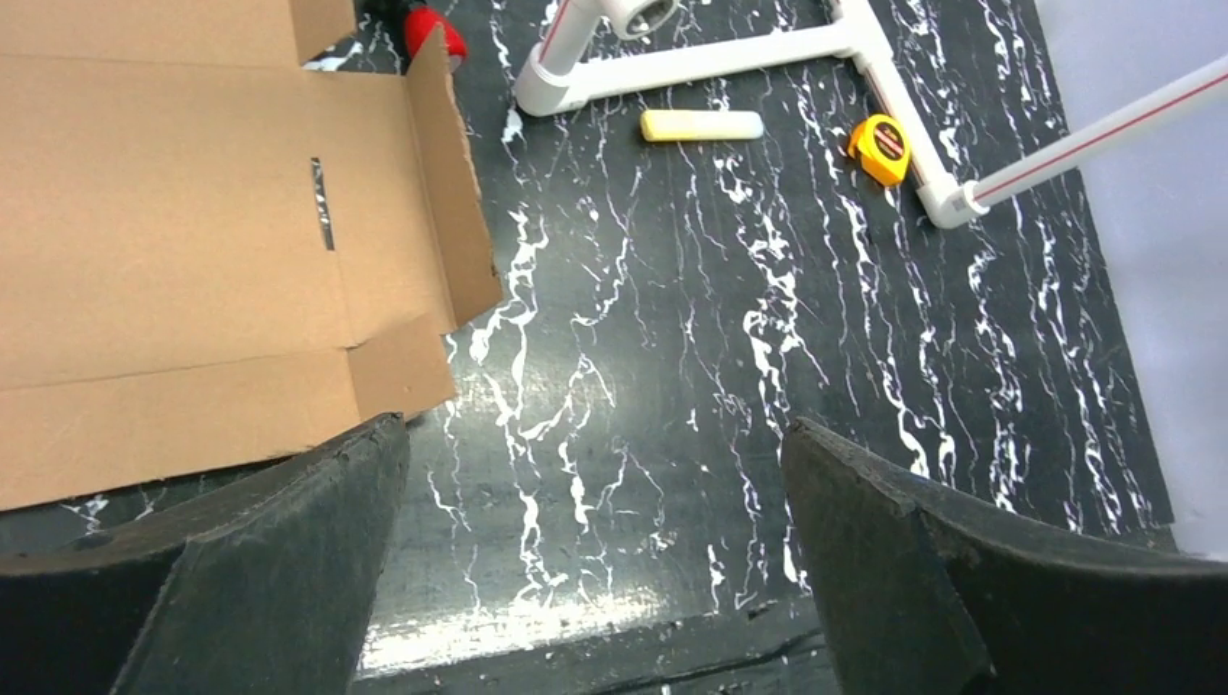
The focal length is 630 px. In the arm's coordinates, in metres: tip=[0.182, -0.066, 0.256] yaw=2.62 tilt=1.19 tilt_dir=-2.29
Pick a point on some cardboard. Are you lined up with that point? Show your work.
Cardboard: at (219, 332)
Where the gripper would land if lowered vertically: (418, 484)
Offset right in the picture ≈ -0.113 m
Offset up in the picture ≈ 0.078 m
Picture right, in the arm's axes = (cos(yaw), sin(yaw)) = (cos(2.62), sin(2.62)) = (-0.867, 0.498)
Picture up, in the arm's axes = (-sin(yaw), cos(yaw)) = (-0.498, -0.867)
Move = offset right × picture right + offset up × picture up = -0.113 × (-0.867, 0.498) + 0.078 × (-0.498, -0.867) = (0.059, -0.124) m
Goal = tip + move = (0.182, -0.066) + (0.059, -0.124) = (0.241, -0.190) m
Distance to move = √(0.059² + (-0.124)²) = 0.137 m
Lined up (within 0.02 m)? 0.137 ≥ 0.02, so no
